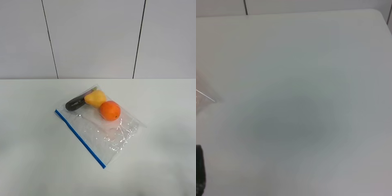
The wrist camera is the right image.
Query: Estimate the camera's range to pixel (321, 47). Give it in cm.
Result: 59.7
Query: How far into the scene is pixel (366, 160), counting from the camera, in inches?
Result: 15.9
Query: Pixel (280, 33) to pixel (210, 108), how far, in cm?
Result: 27.2
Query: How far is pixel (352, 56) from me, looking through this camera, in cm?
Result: 57.1
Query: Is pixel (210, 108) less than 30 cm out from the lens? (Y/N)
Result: N
